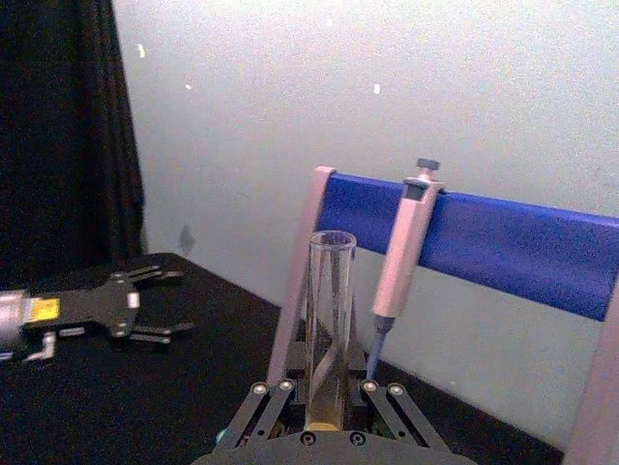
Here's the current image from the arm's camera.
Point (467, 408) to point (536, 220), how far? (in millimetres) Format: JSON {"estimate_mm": 278}
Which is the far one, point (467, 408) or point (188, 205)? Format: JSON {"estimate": "point (188, 205)"}
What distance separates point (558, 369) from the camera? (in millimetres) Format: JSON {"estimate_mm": 386}
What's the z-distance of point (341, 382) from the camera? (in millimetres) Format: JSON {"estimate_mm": 140}
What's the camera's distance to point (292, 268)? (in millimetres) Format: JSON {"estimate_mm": 422}
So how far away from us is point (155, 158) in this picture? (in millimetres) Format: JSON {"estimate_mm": 897}
